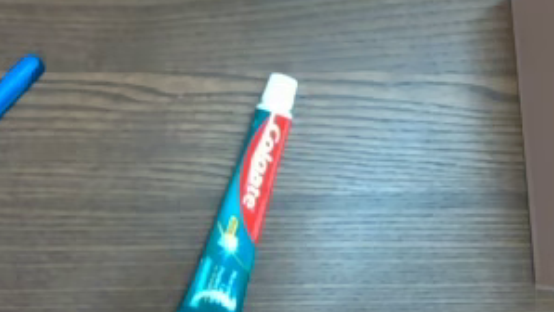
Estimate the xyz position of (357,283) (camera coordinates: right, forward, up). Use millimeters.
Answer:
(46, 339, -72)

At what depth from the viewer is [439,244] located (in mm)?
342

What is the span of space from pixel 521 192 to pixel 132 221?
8.81 inches

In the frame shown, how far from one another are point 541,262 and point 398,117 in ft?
0.387

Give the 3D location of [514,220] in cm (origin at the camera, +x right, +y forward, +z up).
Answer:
(14.1, 34.4, -3.9)

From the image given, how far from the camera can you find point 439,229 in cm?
34.3

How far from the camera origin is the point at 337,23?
0.365 metres

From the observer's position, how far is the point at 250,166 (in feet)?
1.089

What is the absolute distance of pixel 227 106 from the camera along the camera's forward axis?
356 millimetres

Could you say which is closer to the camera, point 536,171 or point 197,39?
point 536,171

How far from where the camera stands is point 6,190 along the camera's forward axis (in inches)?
13.76

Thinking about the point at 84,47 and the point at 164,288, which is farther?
the point at 84,47

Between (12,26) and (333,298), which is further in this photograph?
(12,26)

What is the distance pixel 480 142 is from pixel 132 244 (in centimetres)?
20.7

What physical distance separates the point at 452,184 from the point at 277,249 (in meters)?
0.108

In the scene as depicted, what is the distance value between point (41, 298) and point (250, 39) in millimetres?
179

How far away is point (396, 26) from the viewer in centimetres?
36.4

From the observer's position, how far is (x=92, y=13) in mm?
366

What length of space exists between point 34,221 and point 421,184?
0.697 feet

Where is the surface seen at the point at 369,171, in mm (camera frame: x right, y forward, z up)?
(54, 349, -9)

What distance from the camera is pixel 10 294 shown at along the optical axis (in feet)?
1.116
